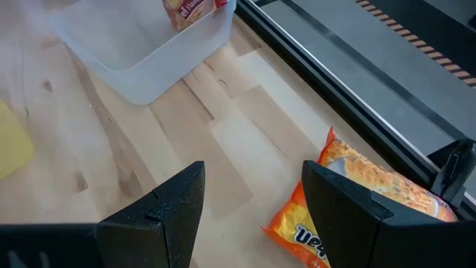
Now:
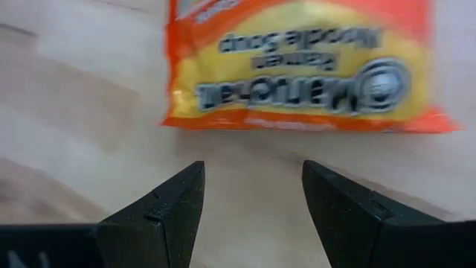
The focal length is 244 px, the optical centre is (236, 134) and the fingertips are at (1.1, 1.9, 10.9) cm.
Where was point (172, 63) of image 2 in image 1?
[290, 201]
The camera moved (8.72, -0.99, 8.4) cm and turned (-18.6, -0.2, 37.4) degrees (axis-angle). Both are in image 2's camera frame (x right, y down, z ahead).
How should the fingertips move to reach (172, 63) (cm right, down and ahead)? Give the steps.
In image 1: (290, 201)
Lens distortion: small
With the camera's turn undone = (290, 201) rotated by (18.6, 0.2, -37.4) degrees = (295, 80)
Disparity in x = 295 - 172 = 123 px
Pixels from centre = 295 - 236 = 59 px
Depth = (focal length × move right - pixels from centre × move ahead) / disparity = (244 × 8.72 - 59 × 8.4) / 123 = (2127.68 - 495.6) / 123 = 1632.08 / 123 = 13.3 cm
Right of the camera = (x - centre x) × depth / focal length = (172 - 236) × 13.3 / 244 = -3.5 cm
Down from the camera = (y - centre y) × depth / focal length = (63 - 134) × 13.3 / 244 = -3.9 cm
From the fingertips = (right, down, depth) - fingertips = (-3.5, -3.9, 13.3) - (1.1, 1.9, 10.9) = (-4.6, -5.8, 2.4) cm
Between the fingers? no
